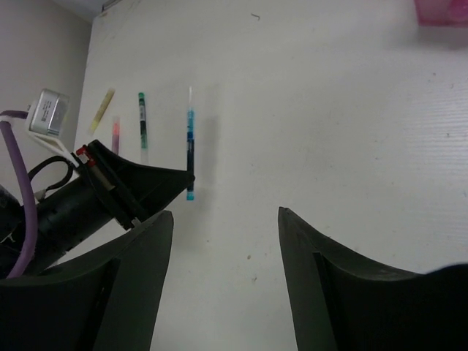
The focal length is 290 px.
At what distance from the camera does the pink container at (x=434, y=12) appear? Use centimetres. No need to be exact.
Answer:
25
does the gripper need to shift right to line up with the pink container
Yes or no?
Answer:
yes
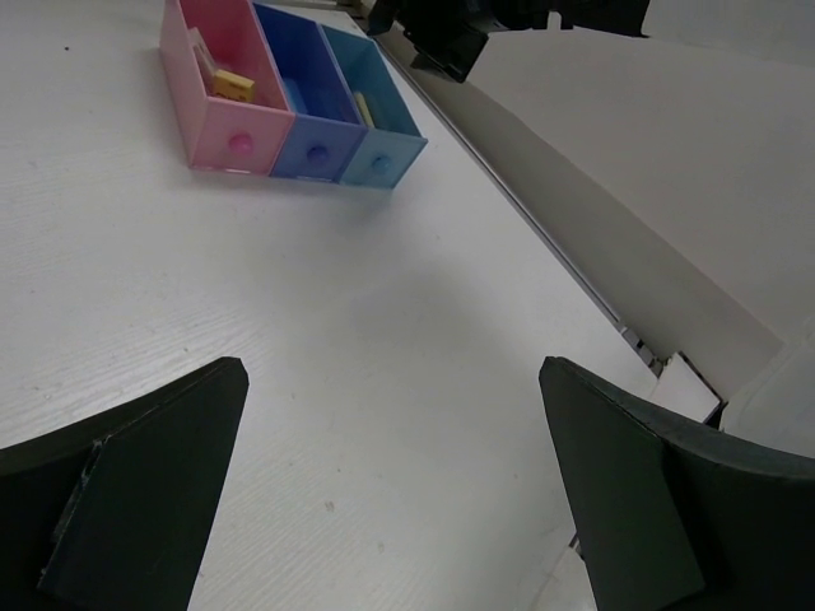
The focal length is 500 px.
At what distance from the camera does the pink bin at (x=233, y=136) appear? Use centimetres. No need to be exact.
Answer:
42
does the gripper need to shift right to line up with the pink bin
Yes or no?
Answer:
no
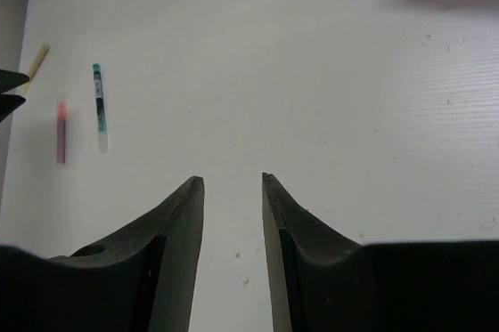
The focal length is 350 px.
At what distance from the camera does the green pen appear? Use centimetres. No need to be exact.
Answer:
52
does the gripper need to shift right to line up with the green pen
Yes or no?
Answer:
no
